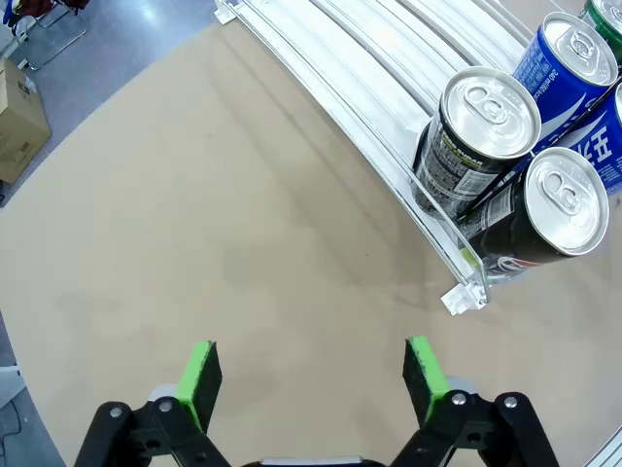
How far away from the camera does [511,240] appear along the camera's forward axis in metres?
0.16

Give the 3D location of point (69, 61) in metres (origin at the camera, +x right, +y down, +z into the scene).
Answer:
(-1.443, -1.034, 1.539)

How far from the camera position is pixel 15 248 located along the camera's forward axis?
30.9 cm

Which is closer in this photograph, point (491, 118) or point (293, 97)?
point (491, 118)

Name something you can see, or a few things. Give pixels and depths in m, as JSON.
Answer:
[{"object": "bare table", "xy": [195, 215], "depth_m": 0.285}]

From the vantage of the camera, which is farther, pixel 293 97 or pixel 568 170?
pixel 293 97

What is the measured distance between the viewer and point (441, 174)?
181mm

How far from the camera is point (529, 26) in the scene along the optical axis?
0.28 meters

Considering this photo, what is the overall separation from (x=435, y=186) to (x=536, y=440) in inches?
6.18

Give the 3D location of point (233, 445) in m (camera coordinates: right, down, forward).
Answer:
(-0.064, 0.171, 0.247)

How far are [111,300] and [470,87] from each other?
0.32 meters

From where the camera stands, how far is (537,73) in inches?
5.78

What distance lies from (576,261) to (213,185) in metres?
0.32

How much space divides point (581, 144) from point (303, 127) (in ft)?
0.70

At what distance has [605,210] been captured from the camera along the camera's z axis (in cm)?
12.6

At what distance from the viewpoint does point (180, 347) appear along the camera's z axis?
0.27 m

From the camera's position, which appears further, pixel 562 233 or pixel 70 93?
pixel 70 93

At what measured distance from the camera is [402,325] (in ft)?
0.82
